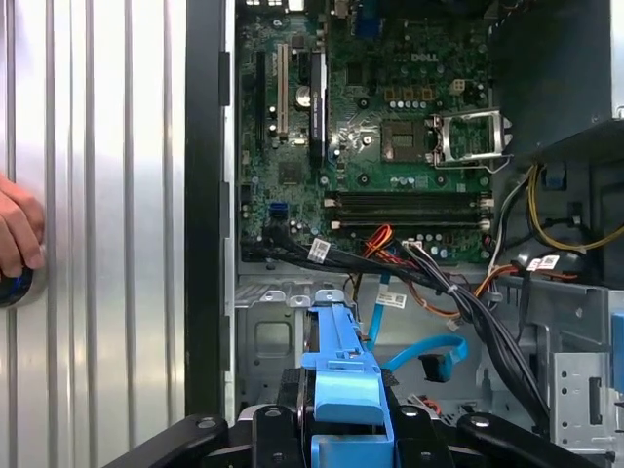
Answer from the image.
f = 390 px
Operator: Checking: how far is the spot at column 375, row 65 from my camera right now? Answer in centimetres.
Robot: approximately 38.0 cm
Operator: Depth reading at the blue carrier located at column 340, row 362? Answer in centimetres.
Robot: approximately 12.2 cm
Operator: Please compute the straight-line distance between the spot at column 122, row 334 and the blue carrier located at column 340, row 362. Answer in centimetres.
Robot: approximately 33.8 cm
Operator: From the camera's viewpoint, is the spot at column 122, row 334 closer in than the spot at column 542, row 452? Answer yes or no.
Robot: no
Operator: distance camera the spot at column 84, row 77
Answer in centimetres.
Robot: approximately 39.2 cm
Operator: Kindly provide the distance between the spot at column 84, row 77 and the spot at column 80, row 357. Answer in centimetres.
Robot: approximately 28.5 cm
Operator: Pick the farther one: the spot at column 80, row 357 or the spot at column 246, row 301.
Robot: the spot at column 80, row 357
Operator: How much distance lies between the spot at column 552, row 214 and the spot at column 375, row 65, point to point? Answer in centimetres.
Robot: approximately 23.2 cm
